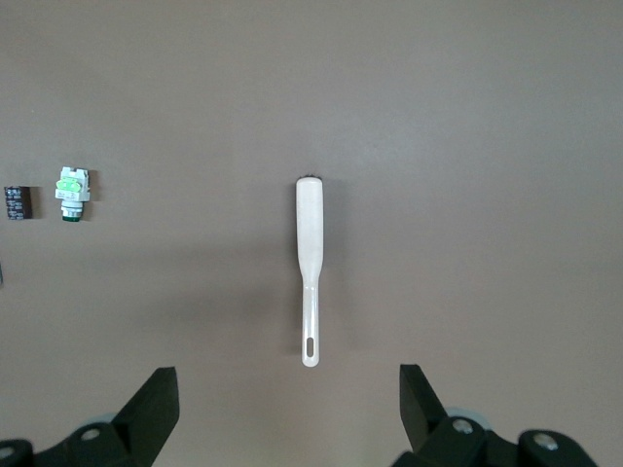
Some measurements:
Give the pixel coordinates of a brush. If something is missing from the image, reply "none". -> (x=310, y=277)
